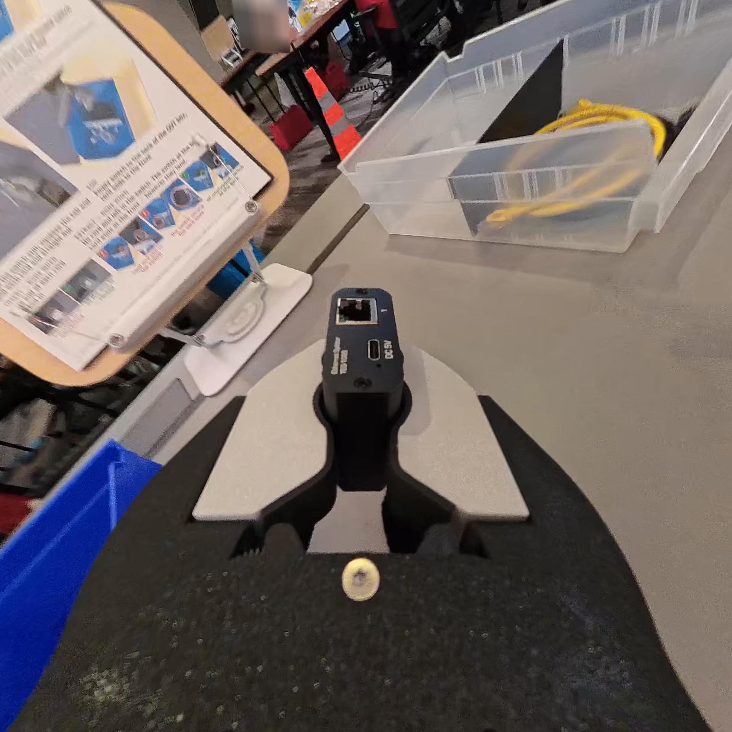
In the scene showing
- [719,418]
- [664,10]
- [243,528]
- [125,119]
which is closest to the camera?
[243,528]

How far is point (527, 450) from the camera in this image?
7.6 centimetres

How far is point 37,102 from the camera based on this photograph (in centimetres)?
28.5

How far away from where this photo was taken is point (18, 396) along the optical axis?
2026 millimetres

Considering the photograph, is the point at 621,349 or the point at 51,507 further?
the point at 51,507

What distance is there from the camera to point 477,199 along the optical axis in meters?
0.271

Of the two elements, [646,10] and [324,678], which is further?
[646,10]

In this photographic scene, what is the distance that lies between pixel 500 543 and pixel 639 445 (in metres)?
0.173

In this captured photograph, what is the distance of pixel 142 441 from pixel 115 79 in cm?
42.2

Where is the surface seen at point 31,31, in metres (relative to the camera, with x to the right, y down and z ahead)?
(-0.306, -0.306, 0.281)

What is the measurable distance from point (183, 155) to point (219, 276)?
5.783 feet

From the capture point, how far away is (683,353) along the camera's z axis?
0.184 metres

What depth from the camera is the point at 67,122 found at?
0.957 feet

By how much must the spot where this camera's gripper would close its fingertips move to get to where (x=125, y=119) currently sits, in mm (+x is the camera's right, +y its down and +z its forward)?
(-237, -234, 161)

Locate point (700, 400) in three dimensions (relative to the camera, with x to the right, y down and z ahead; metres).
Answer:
(0.185, 0.019, 0.170)

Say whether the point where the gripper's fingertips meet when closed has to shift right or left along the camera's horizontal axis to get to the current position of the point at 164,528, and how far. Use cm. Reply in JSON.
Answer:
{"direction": "left", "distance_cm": 3.8}

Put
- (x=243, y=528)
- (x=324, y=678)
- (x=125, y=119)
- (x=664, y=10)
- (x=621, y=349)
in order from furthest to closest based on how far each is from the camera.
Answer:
(x=125, y=119) → (x=664, y=10) → (x=621, y=349) → (x=243, y=528) → (x=324, y=678)

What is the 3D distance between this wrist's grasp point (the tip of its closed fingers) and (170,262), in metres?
0.286

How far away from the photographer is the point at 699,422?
165 mm

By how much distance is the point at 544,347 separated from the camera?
0.228 metres

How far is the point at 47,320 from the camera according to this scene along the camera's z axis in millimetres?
296

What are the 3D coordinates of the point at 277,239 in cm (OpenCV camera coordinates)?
(-69.7, -99.0, 241.3)

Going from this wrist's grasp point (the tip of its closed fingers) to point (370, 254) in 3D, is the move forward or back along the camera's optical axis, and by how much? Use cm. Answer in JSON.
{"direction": "forward", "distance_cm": 26.8}

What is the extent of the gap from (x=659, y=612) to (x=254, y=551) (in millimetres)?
187

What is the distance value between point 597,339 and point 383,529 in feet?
0.652

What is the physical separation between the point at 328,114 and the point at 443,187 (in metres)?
1.785

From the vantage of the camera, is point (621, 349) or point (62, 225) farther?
point (62, 225)
